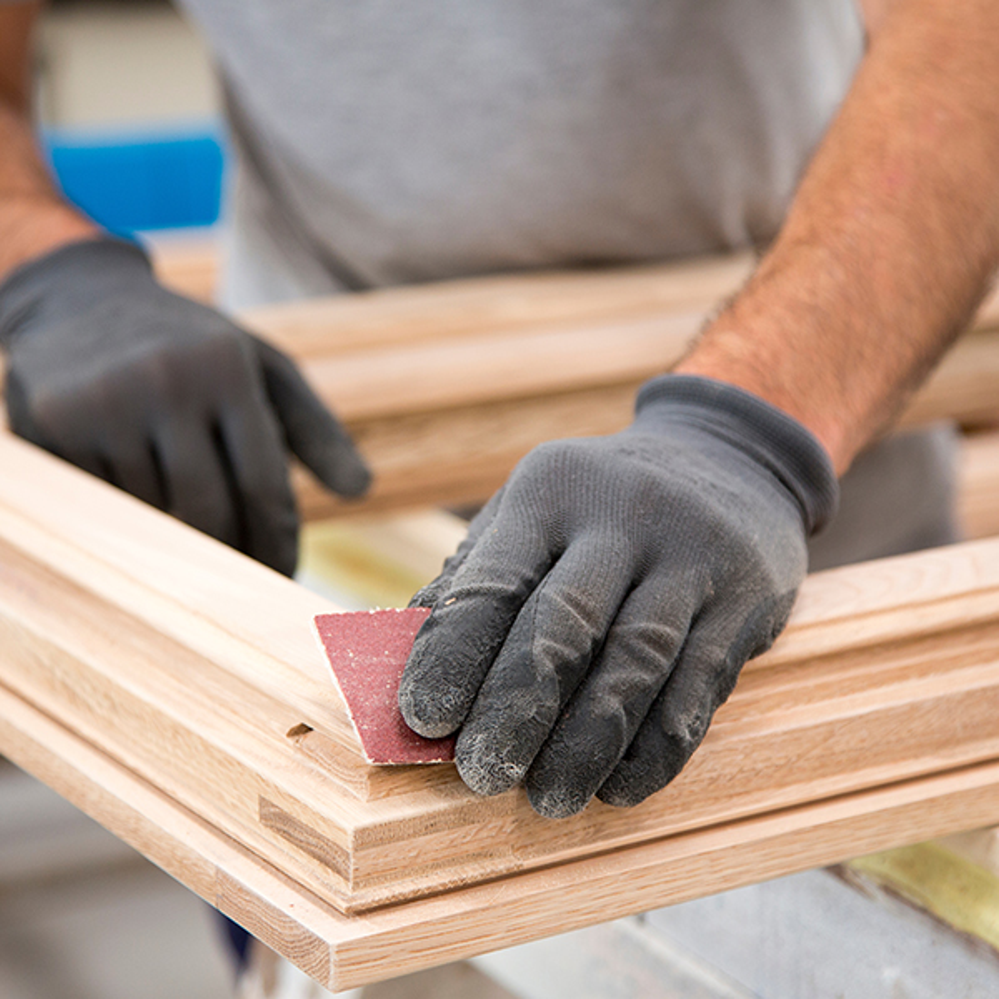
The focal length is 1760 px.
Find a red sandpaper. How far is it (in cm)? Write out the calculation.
Position in the image: (378, 681)
Opposite edges: (355, 613), (407, 761)
Size in pixels = sqrt((407 - 355)^2 + (761 - 613)^2) = 157 px
Real size ≈ 5.6 cm
Depth = focal length * real size / size in pixels = 1760 * 5.6 / 157 = 62.8 cm
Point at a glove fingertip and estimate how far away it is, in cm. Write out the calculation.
Position in the image: (488, 765)
Opposite edges: (457, 746), (520, 781)
Size in pixels = sqrt((520 - 457)^2 + (781 - 746)^2) = 72 px
Real size ≈ 2.5 cm
Depth = focal length * real size / size in pixels = 1760 * 2.5 / 72 = 61.1 cm
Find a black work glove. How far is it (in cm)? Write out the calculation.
Position in the image: (616, 595)
Opposite edges: (460, 771), (783, 415)
Size in pixels = sqrt((783 - 460)^2 + (771 - 415)^2) = 481 px
Real size ≈ 18.0 cm
Depth = focal length * real size / size in pixels = 1760 * 18.0 / 481 = 65.9 cm
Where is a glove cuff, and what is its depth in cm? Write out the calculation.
Position in the image: (750, 435)
Opposite edges: (653, 378), (838, 492)
Size in pixels = sqrt((838 - 653)^2 + (492 - 378)^2) = 217 px
Real size ≈ 9.3 cm
Depth = focal length * real size / size in pixels = 1760 * 9.3 / 217 = 75.4 cm
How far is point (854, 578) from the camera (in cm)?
76.7
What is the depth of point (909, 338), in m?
0.83
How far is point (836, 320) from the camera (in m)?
0.80
